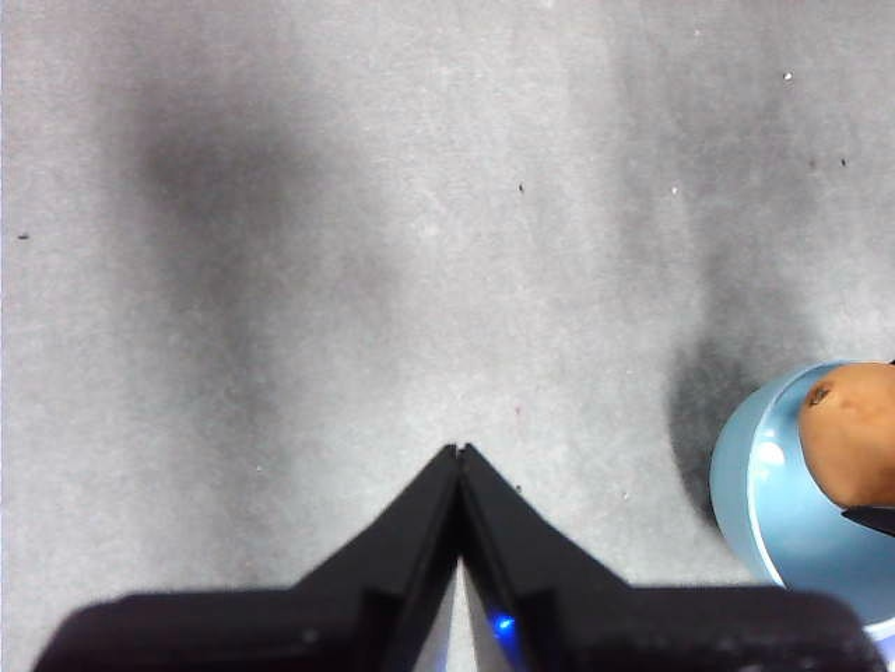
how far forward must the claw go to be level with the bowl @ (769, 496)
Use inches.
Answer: 7 in.
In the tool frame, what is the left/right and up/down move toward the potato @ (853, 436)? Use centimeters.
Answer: 16 cm to the right and 6 cm down.
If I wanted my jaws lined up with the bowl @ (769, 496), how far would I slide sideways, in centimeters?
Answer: 16 cm to the right.
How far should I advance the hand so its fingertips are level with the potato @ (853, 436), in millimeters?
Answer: 125 mm.
